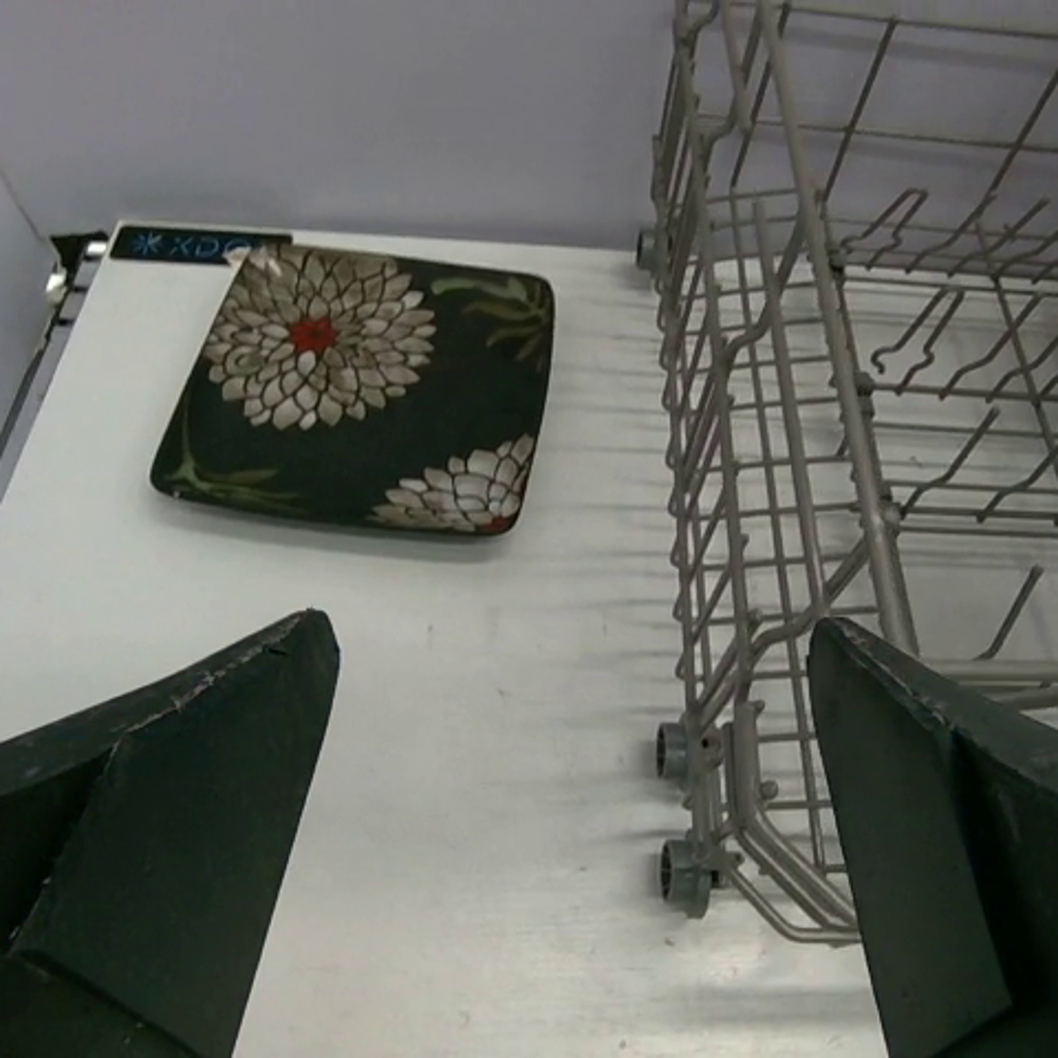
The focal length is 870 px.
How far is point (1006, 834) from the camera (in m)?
0.076
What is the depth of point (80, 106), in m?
0.491
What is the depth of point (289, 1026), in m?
0.339
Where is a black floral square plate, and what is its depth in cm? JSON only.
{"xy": [366, 386], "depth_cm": 49.7}
